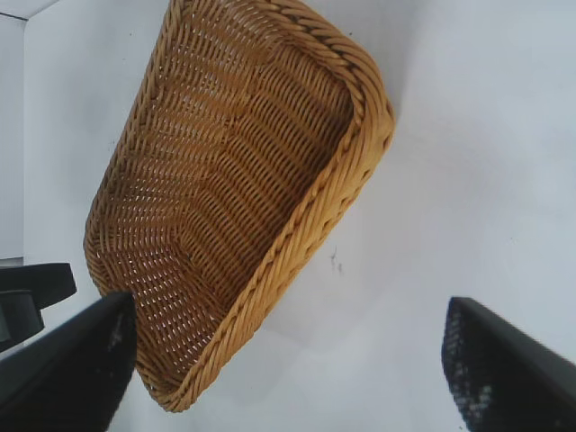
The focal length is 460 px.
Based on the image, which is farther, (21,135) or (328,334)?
(21,135)

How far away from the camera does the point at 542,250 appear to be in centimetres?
25.0

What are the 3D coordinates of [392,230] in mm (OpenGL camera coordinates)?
(67, -16, -302)

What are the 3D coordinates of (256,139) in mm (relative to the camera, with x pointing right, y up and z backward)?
(-27, 54, -372)

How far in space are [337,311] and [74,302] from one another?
36.7cm

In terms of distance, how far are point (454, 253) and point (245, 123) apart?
0.636ft

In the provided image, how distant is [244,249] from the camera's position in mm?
380

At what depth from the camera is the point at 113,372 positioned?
0.347ft

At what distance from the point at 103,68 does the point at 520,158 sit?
44.7 cm

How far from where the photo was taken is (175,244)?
42.7cm

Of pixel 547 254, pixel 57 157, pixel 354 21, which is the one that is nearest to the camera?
pixel 547 254

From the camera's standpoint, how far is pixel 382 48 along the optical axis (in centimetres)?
30.9

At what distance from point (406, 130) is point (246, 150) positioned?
0.452 feet

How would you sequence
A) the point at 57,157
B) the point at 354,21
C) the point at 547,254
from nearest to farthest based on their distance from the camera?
1. the point at 547,254
2. the point at 354,21
3. the point at 57,157

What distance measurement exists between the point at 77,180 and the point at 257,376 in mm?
330

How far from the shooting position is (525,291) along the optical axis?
10.02 inches

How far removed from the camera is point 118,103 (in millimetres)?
499

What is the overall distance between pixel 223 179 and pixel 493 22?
0.23m

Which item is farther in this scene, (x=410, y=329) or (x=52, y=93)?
(x=52, y=93)

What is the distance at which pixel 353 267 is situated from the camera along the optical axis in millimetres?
319

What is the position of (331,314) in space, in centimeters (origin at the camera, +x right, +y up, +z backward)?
(2.9, -7.7, -32.9)

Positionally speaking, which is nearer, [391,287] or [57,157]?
[391,287]

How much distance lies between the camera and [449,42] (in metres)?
0.28
